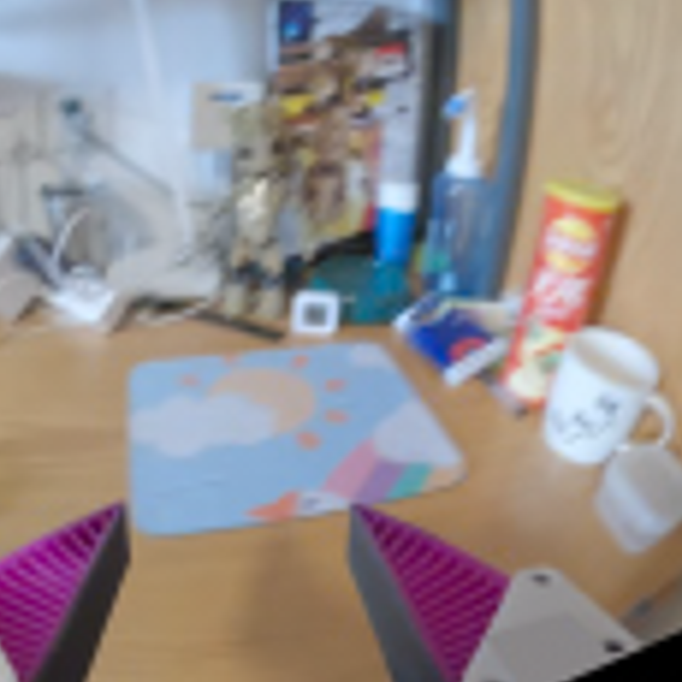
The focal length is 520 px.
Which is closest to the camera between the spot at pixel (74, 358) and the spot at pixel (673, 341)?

the spot at pixel (673, 341)

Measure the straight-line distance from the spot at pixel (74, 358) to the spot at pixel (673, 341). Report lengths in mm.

605 millimetres

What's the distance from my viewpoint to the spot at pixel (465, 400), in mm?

511 millimetres

